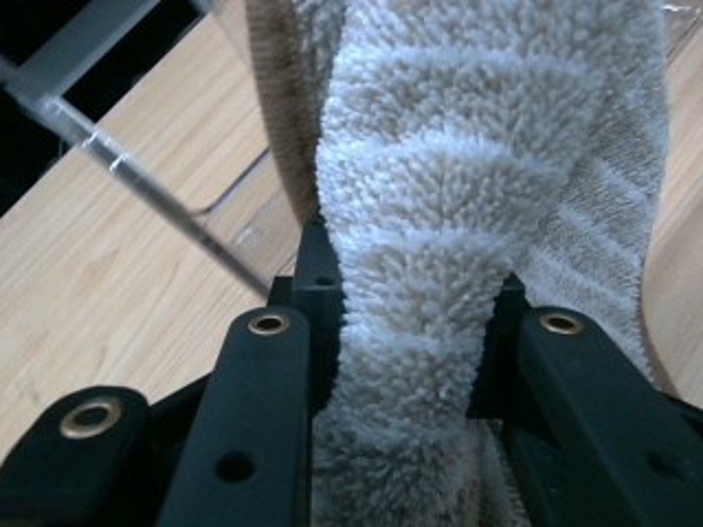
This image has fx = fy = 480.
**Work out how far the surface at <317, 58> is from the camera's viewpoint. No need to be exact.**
roughly 0.09 m

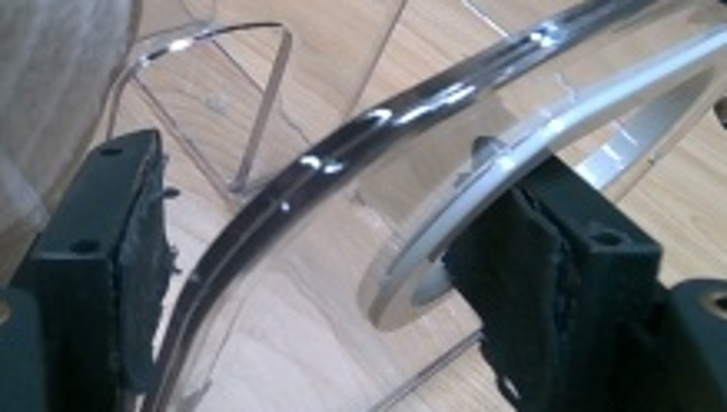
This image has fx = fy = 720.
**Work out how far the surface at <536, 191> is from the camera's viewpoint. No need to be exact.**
roughly 0.09 m

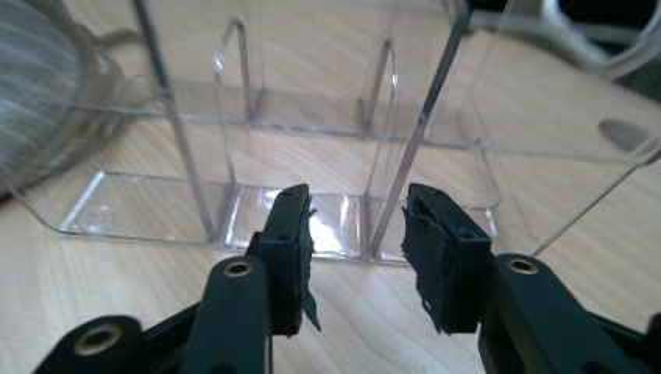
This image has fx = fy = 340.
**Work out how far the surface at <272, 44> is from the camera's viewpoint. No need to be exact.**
roughly 0.32 m

